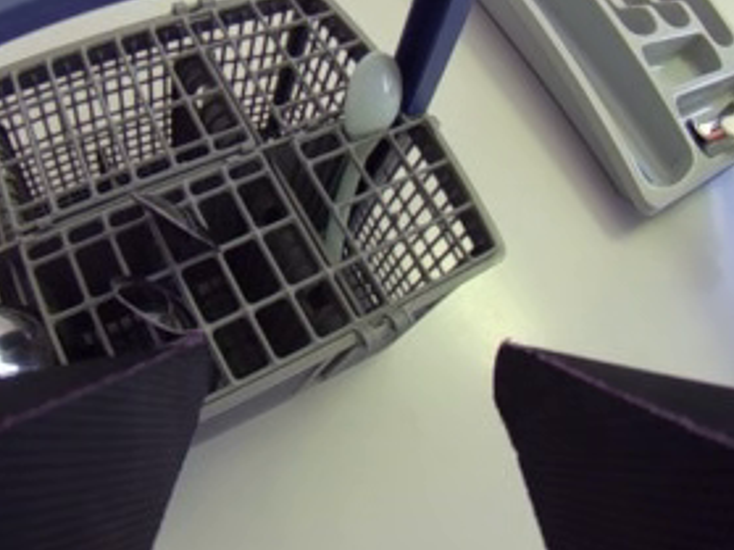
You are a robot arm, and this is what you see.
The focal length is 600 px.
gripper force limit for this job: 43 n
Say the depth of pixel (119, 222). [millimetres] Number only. 176
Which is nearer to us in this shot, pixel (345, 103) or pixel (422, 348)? pixel (345, 103)
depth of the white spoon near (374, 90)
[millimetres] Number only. 199
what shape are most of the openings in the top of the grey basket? roughly square or rectangular
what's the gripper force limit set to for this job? the gripper force limit is 43 n.
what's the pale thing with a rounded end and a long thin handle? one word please spoon
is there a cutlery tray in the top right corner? yes, a grey cutlery tray is partly visible there.
